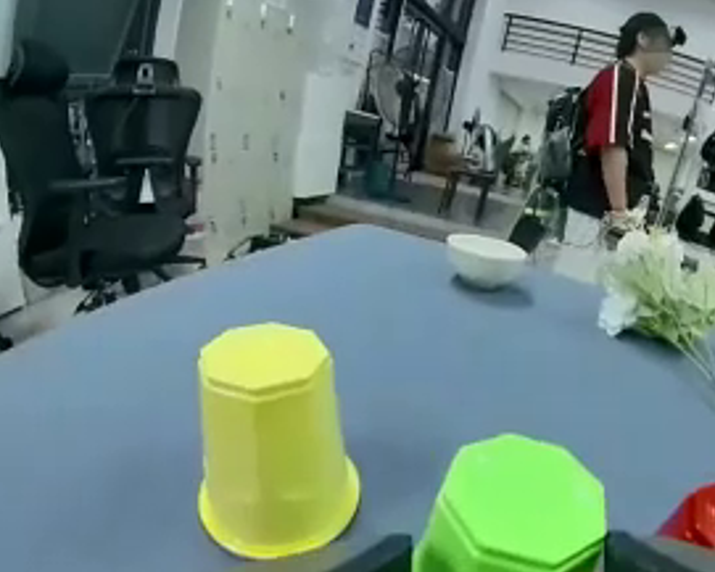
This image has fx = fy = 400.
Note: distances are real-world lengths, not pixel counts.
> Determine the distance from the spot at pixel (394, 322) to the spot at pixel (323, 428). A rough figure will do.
Approximately 22 cm.
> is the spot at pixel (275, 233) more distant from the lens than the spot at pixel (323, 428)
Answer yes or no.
yes
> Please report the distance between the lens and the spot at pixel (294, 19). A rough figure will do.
Maybe 286 cm.
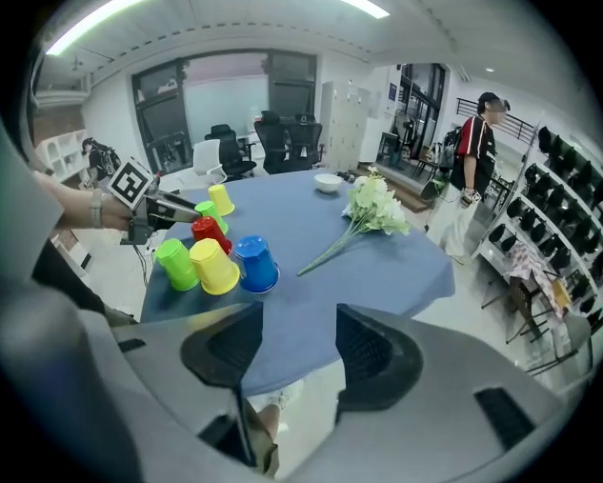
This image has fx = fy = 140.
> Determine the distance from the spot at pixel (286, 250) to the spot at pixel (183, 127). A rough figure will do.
Approximately 345 cm.
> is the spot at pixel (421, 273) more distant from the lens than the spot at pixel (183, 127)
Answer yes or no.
no
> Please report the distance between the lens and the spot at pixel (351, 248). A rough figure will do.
Maybe 31 cm.
